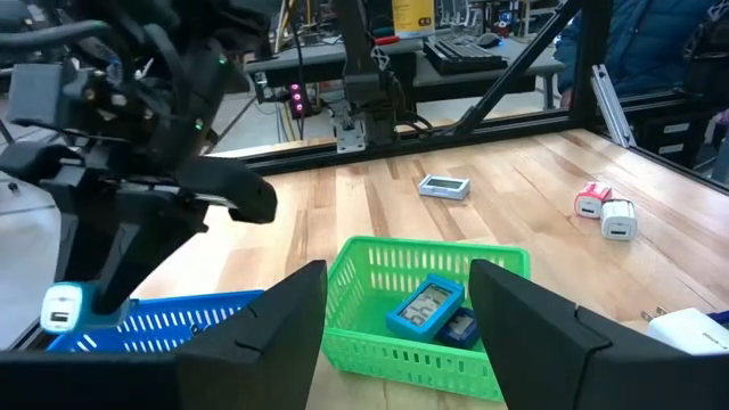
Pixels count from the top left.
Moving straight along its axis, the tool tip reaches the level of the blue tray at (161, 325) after 0.145 meters.
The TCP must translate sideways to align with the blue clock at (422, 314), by 0.030 meters to the right.
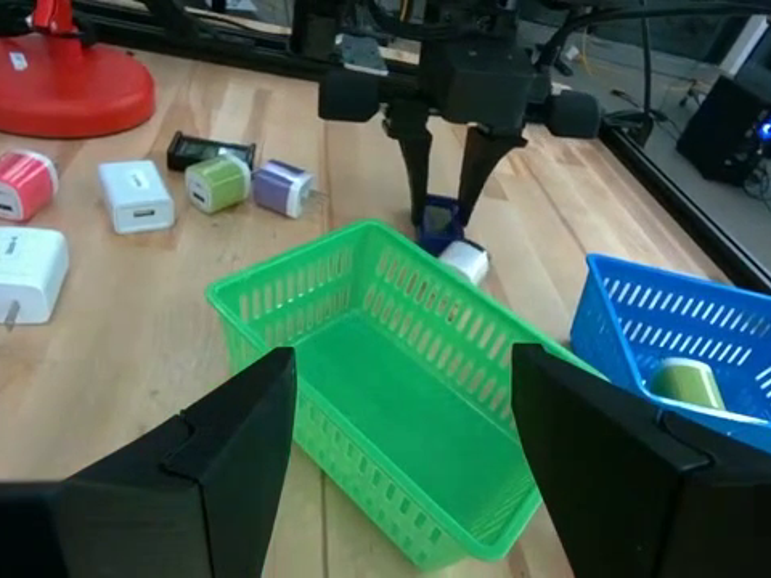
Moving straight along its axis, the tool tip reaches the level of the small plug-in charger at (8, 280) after 0.131 meters.
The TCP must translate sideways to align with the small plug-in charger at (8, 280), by 0.177 meters to the left.
